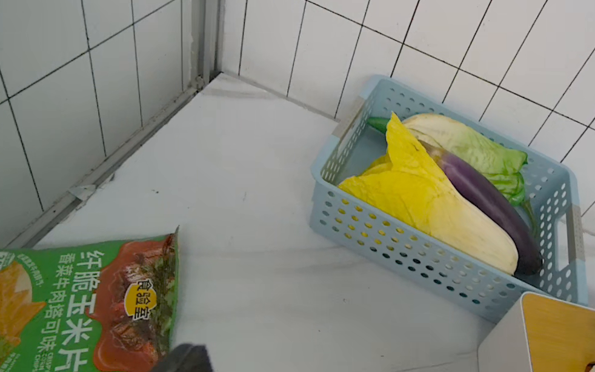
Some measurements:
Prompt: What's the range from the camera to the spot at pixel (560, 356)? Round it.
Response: Roughly 12 in

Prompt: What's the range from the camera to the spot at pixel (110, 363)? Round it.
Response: Roughly 13 in

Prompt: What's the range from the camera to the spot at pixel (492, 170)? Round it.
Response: Roughly 18 in

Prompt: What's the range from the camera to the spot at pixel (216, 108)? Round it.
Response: Roughly 22 in

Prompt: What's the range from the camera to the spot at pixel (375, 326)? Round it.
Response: Roughly 16 in

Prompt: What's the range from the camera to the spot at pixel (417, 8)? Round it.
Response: Roughly 18 in

